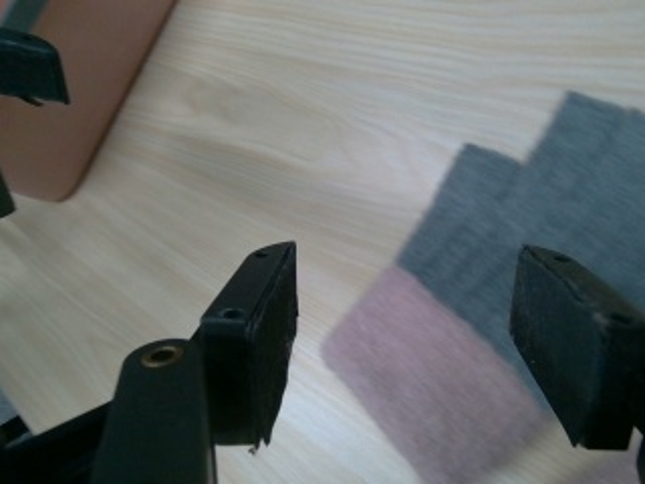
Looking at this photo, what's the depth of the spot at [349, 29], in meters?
0.263
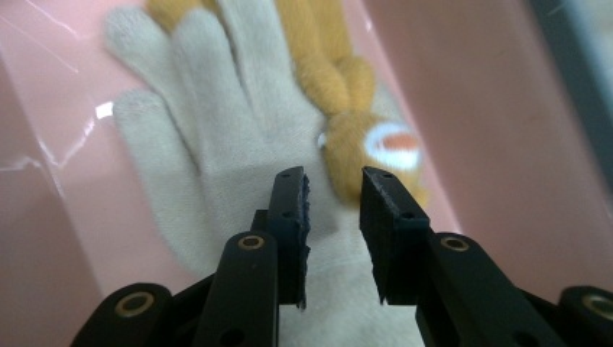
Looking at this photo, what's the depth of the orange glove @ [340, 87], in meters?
0.115
